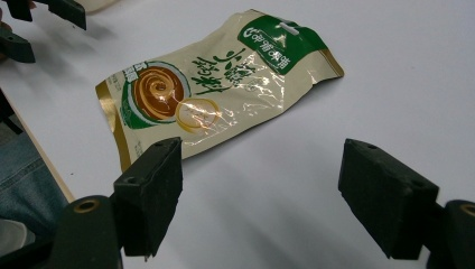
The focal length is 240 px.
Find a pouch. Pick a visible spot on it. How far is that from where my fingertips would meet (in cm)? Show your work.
Where the fingertips would meet: pixel (256, 148), depth: about 11.2 cm
Pouch: pixel (213, 84), depth: about 18.8 cm
Ahead = object depth - fingertip depth = 18.8 - 11.2 = 7.6 cm
Right of the fingertips: about -2.7 cm
Down from the fingertips: about -4.5 cm
Total distance = sqrt(ahead^2 + right^2 + down^2) = sqrt(7.6^2 + (-2.7)^2 + (-4.5)^2) = 9.2 cm
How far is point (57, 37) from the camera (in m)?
0.315
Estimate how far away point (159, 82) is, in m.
0.185
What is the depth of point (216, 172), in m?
0.155
